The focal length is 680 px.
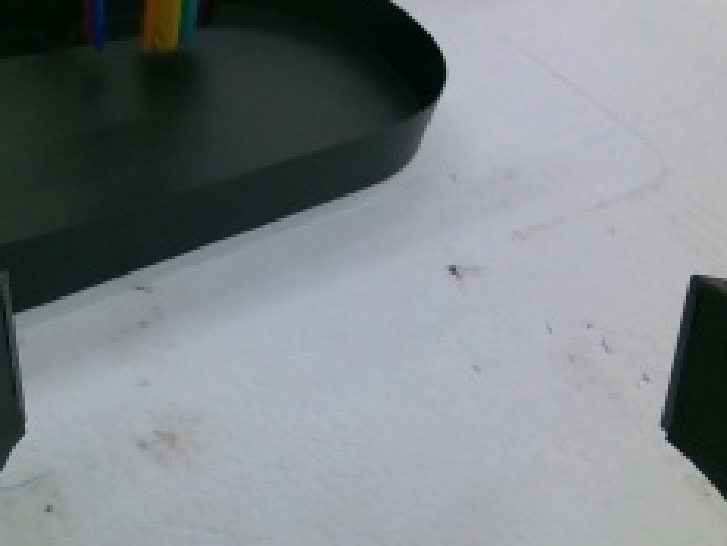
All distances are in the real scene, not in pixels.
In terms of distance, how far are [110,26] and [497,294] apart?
0.21m

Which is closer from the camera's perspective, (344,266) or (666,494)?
(666,494)

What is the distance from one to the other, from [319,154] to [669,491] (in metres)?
0.15

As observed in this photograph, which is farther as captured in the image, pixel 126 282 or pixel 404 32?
pixel 404 32

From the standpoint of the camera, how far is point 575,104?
37.7 cm

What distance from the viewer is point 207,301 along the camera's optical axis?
21.2 cm

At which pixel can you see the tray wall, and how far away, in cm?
(82, 241), 18.8 cm

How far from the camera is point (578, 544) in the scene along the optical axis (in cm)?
19.4

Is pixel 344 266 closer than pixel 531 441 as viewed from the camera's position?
No

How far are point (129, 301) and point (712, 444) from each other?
6.36 inches

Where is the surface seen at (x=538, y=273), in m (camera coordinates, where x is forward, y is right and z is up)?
(0.268, 0.065, 0.000)

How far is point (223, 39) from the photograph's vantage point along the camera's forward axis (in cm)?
32.5

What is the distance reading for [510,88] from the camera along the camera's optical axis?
1.218 ft

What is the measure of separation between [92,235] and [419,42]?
0.20m

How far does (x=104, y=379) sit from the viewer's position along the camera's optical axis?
0.18m

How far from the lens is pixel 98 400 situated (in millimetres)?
179

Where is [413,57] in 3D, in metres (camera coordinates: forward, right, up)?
(0.332, 0.023, 0.105)

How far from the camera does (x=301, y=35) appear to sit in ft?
1.15
